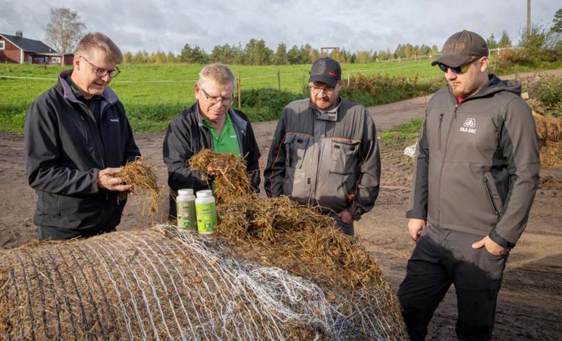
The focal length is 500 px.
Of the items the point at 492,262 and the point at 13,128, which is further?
the point at 13,128

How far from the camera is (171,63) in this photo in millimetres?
55219

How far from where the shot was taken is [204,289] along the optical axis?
2.48 metres

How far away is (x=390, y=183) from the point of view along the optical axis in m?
10.6

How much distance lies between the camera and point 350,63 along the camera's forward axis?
51.4m

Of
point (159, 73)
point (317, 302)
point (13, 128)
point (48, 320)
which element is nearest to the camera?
point (48, 320)

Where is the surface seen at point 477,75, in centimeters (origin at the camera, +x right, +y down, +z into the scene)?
(137, -66, 346)

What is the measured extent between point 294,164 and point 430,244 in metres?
1.23

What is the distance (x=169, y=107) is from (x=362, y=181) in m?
16.3

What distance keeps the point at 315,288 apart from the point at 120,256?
104 centimetres

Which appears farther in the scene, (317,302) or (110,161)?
(110,161)

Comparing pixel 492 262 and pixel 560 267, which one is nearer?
pixel 492 262

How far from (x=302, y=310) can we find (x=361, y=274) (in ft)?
1.78

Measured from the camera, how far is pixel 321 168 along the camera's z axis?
393 cm

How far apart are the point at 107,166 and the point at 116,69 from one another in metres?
0.67

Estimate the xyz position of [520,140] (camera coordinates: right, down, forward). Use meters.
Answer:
(1.56, -0.19, 3.21)

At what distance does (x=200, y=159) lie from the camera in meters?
3.24

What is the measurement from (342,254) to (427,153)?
1398mm

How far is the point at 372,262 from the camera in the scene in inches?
122

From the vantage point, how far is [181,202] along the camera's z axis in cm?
278

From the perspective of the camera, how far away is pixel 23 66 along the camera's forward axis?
37.7 meters

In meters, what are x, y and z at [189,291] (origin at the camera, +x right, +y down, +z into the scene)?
(-0.45, 0.60, 2.45)

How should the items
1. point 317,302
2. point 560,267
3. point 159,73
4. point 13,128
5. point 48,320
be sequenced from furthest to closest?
point 159,73
point 13,128
point 560,267
point 317,302
point 48,320
